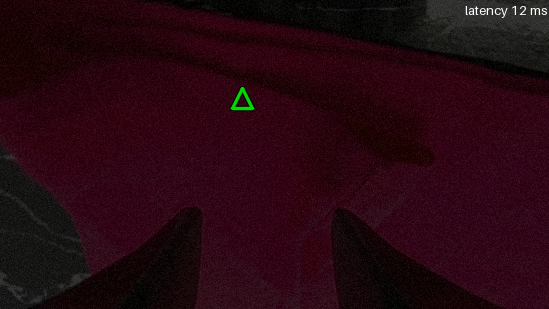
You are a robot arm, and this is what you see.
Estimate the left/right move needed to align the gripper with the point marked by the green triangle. Left by 0.007 metres.
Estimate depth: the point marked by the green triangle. 0.147 metres.
